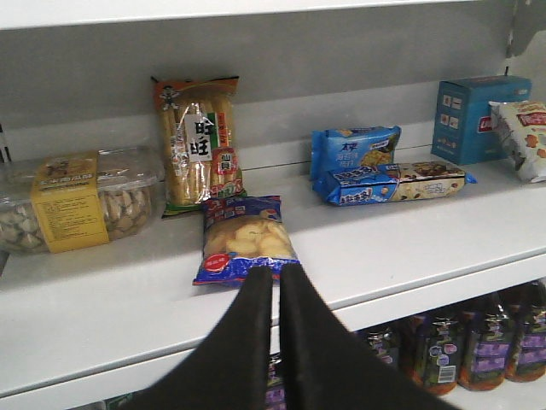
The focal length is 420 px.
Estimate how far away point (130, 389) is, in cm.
38.2
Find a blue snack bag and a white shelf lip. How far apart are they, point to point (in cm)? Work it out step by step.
Blue snack bag: pixel (355, 147), depth: about 70.1 cm
White shelf lip: pixel (32, 13), depth: about 26.2 cm
Gap across the image: about 28.6 cm
Depth gap = 70.1 - 26.2 = 43.9 cm
Distance = sqrt(gap across the image^2 + depth gap^2) = sqrt(28.6^2 + 43.9^2) = 52.4 cm
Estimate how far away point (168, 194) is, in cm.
63.9
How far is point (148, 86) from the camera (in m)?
0.640
